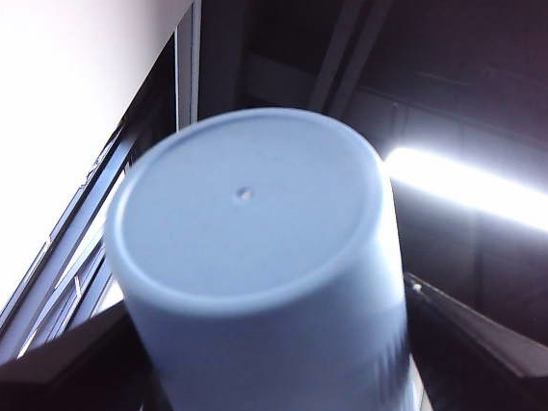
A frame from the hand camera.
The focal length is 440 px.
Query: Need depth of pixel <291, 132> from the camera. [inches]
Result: About 3.8 in
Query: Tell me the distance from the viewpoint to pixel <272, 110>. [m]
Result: About 0.102 m
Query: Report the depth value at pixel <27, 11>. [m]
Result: About 0.881 m
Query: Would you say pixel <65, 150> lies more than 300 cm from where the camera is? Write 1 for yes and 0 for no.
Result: 0
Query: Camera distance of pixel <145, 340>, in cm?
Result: About 8.8 cm
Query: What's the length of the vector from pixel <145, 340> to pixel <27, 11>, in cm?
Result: About 100.9 cm
